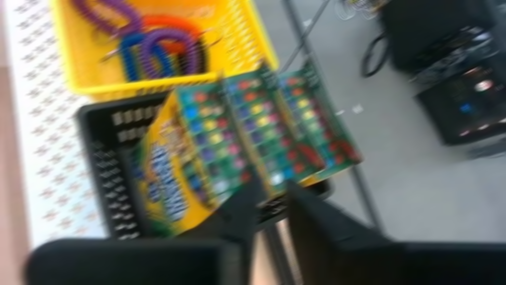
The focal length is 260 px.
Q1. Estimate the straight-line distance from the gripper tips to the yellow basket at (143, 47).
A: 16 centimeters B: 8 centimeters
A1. A

